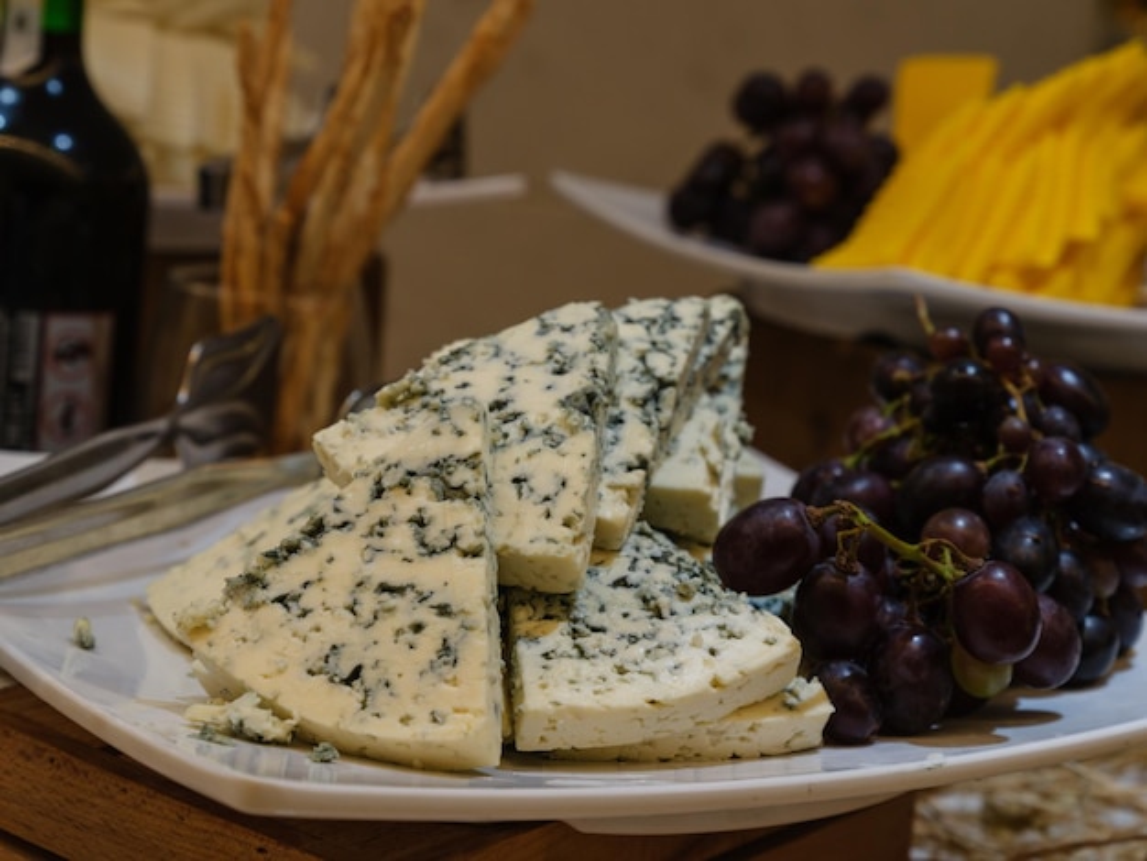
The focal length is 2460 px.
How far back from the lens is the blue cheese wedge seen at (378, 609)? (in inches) Around 20.2 in.
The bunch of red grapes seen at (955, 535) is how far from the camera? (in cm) 57.6 cm, roughly.
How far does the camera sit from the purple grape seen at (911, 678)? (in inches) About 21.6 in from the camera.
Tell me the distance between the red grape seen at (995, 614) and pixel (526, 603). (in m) About 0.104 m.
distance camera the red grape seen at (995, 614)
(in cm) Approximately 54.3 cm.
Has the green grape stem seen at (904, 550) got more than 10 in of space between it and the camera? yes
